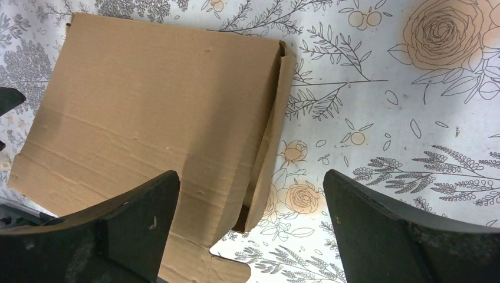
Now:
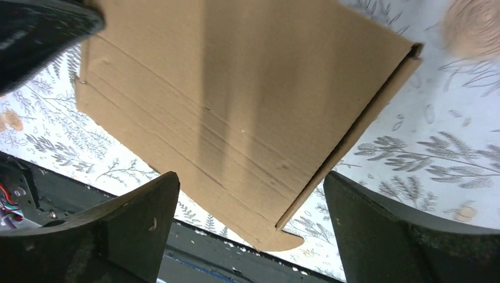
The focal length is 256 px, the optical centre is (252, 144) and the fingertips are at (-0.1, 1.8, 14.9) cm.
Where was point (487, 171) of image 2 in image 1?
[499, 183]
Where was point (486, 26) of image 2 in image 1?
[445, 38]
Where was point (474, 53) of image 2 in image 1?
[441, 63]
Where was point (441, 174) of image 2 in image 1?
[448, 191]
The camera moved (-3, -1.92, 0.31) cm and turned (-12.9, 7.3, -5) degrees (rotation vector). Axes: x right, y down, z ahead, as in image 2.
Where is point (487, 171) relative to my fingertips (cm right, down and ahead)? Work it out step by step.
Match in image 1: (499, 183)
Lens distortion: small
With the camera's turn undone = (499, 183) rotated by (12.9, -7.3, 5) degrees = (438, 142)
Parallax in x = 438 - 487 = -49 px
Pixels from centre = 438 - 252 = 186 px
Depth = (focal length * move right - pixels from centre * move ahead) / parallax = (256 * (-3) - 186 * 0.31) / (-49) = (-768 - 57.66) / (-49) = -825.66 / (-49) = 16.9 cm
Right of the camera ~ 15.8 cm
Down from the camera ~ 1.8 cm
Offset = (right, down, depth) - fingertips = (15.8, 1.8, 16.9) - (-0.1, 1.8, 14.9) = (15.9, 0.0, 2.0) cm
Between the fingers? no
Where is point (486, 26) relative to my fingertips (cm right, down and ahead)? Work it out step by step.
Match in image 1: (445, 38)
Lens distortion: small
With the camera's turn undone = (445, 38) rotated by (12.9, -7.3, 5) degrees = (427, -7)
Parallax in x = 427 - 486 = -59 px
Pixels from centre = 427 - 252 = 175 px
Depth = (focal length * move right - pixels from centre * move ahead) / parallax = (256 * (-3) - 175 * 0.31) / (-59) = (-768 - 54.25) / (-59) = -822.25 / (-59) = 13.9 cm
Right of the camera ~ 12.9 cm
Down from the camera ~ -6.5 cm
Offset = (right, down, depth) - fingertips = (12.9, -6.5, 13.9) - (-0.1, 1.8, 14.9) = (13.0, -8.3, -1.0) cm
Between the fingers? no
